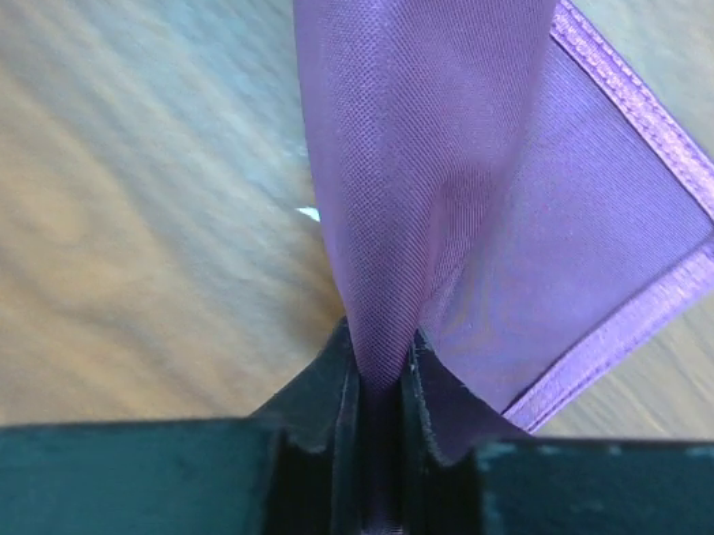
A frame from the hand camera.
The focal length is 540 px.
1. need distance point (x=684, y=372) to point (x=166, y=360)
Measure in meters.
0.156 metres
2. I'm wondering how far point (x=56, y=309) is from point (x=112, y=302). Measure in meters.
0.017 metres
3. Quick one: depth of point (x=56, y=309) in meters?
0.157 metres
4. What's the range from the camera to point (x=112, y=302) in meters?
0.155 metres
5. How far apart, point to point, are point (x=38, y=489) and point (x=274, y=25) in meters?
0.112 metres
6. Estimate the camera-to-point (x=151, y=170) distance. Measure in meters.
0.138 metres
